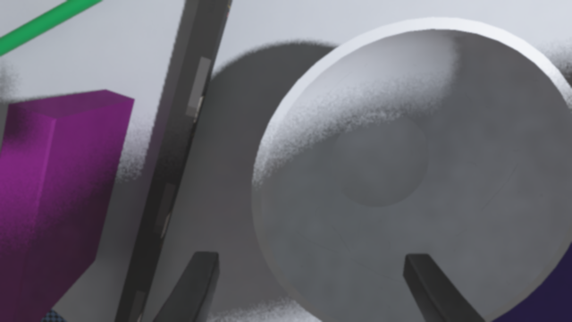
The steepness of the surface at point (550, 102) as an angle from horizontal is 79°.
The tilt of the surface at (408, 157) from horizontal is 0°.
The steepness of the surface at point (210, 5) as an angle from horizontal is 0°.
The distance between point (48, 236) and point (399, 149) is 17.2cm.
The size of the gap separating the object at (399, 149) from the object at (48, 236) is 7.0cm.
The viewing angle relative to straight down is 15°.
